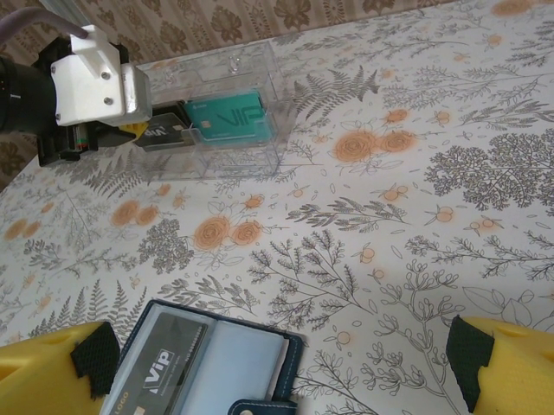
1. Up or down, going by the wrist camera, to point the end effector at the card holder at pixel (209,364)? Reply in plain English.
It's down.
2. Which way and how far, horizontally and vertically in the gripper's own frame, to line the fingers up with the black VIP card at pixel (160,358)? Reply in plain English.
Move 95 mm left and 151 mm down.
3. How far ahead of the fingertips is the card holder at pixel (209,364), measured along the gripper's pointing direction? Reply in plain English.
110 mm in the pointing direction.
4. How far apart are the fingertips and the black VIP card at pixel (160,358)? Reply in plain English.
Looks like 217 mm.
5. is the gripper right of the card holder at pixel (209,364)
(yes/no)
yes
